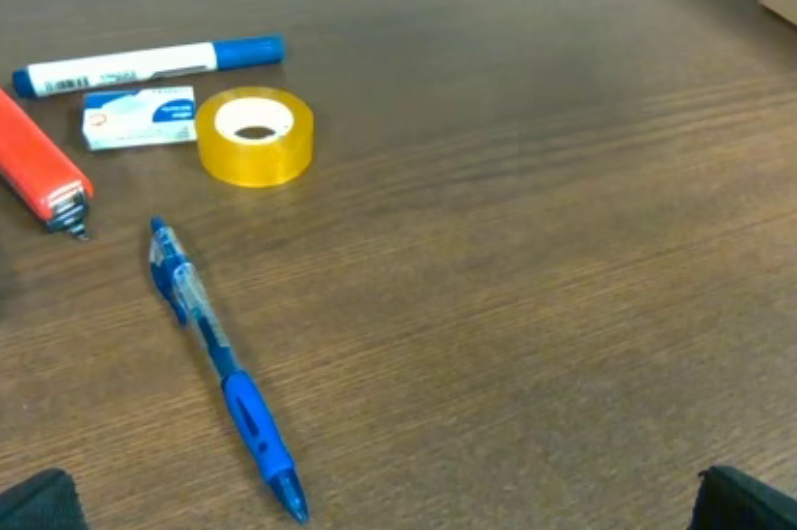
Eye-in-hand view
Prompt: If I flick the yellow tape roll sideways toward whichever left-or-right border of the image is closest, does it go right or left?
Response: left

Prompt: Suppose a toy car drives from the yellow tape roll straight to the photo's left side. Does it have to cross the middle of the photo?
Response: no

